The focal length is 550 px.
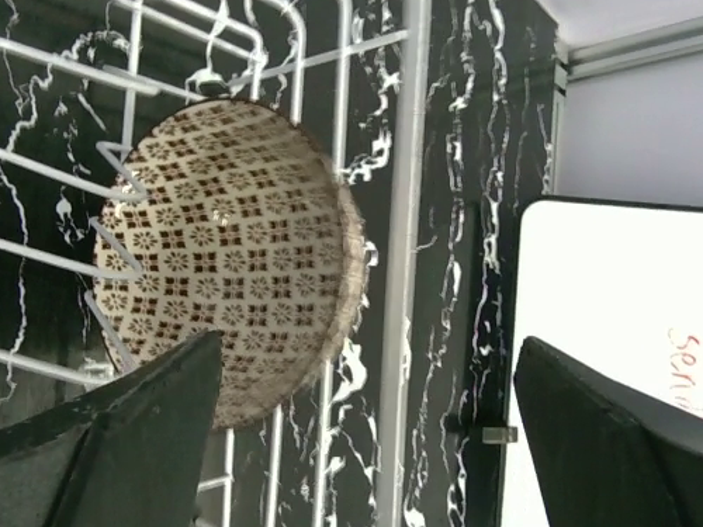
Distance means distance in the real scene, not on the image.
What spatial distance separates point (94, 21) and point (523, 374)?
0.773 feet

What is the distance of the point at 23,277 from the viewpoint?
0.23 m

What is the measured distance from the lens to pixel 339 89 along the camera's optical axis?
0.35m

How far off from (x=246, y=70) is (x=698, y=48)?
1.610ft

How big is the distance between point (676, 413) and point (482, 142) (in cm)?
40.6

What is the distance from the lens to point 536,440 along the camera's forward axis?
128 millimetres

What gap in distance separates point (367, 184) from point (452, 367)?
168 mm

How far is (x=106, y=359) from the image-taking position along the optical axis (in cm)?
25.2

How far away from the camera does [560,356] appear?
120mm

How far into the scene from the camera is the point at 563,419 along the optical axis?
109 millimetres

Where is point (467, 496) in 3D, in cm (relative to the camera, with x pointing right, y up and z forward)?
(9.8, -19.7, 45.5)

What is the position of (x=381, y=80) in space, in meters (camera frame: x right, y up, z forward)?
(0.021, 0.125, 0.380)

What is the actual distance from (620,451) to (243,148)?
167 millimetres

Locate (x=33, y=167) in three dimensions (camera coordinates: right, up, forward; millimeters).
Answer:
(-129, 39, 228)

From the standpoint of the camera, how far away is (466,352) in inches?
17.82

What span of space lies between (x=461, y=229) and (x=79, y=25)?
30.2 cm

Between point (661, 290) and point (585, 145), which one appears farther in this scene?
point (585, 145)

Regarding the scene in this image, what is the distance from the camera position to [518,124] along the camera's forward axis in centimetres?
51.1

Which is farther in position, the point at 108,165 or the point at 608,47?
the point at 608,47

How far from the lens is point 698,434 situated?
7.8 cm

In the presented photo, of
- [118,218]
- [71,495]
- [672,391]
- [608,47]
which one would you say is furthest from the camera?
[608,47]

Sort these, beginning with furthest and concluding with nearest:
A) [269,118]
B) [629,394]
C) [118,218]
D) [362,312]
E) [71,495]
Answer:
[362,312], [118,218], [269,118], [629,394], [71,495]
